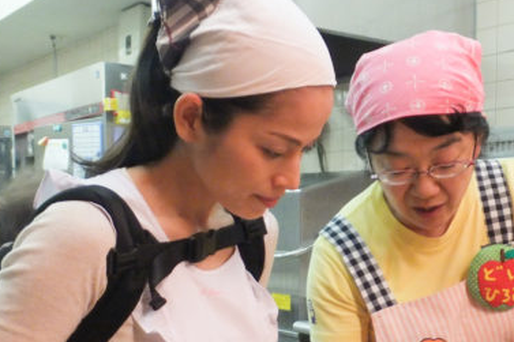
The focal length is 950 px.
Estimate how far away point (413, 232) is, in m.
1.491
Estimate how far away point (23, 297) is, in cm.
99.3
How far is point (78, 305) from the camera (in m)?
1.018
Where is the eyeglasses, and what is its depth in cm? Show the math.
Pixel: (416, 173)
Edge pixels: (370, 177), (473, 164)
Apparent span = sqrt((473 - 370)**2 + (177 - 164)**2) = 104 px
Actual span ~ 14.8 cm
Distance = focal length * actual span / apparent span = 950 * 14.8 / 104 = 135.2 cm
